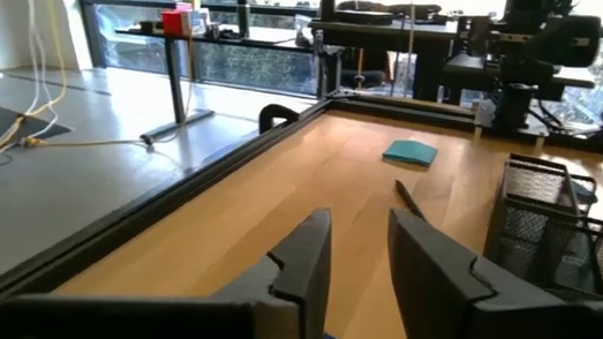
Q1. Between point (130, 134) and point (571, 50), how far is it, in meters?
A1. 3.034 meters

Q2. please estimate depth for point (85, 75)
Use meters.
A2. 4.661 meters

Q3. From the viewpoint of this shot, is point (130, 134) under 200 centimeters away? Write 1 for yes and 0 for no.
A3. 0

